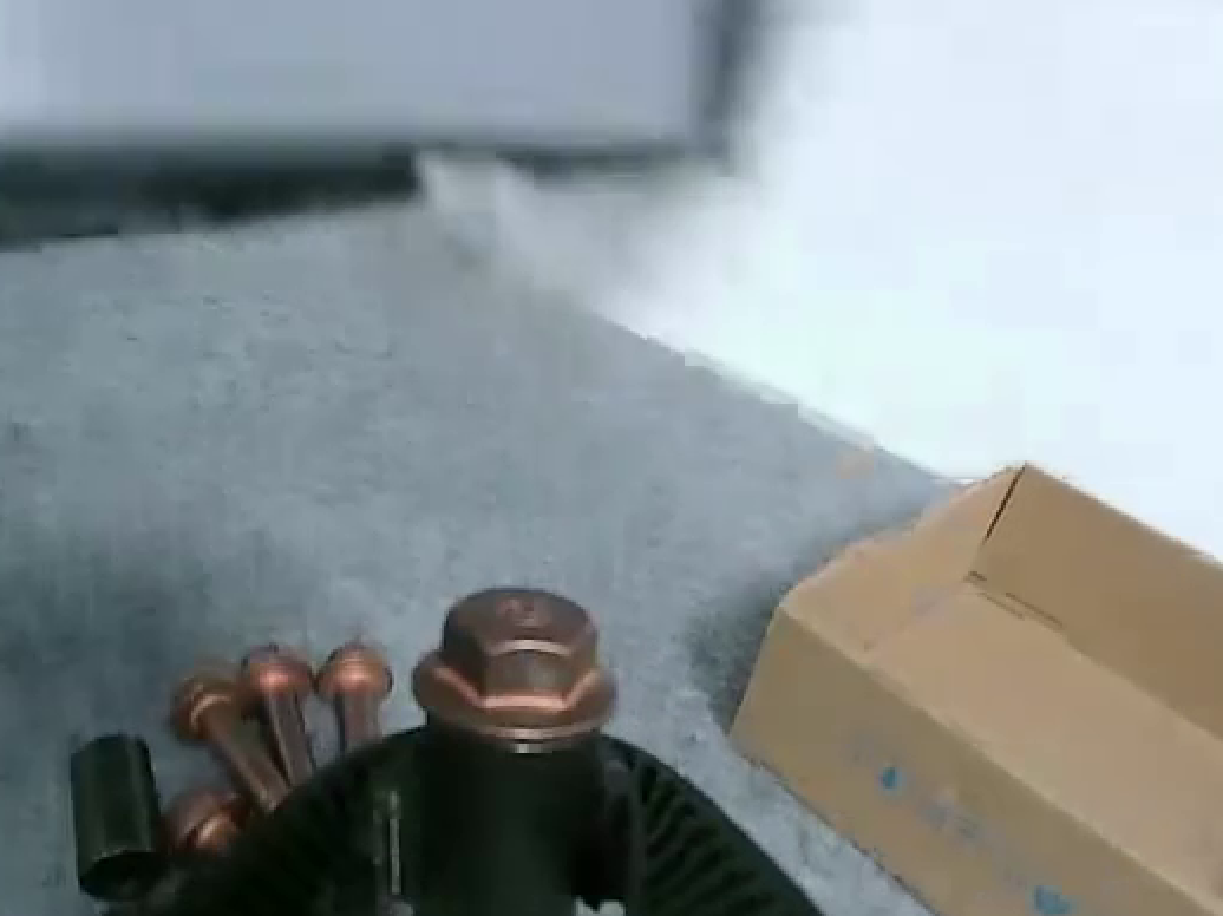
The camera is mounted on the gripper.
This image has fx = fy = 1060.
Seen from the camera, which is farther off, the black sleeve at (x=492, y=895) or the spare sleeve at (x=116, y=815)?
The spare sleeve.
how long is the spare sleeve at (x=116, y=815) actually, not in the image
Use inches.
1.5 inches.
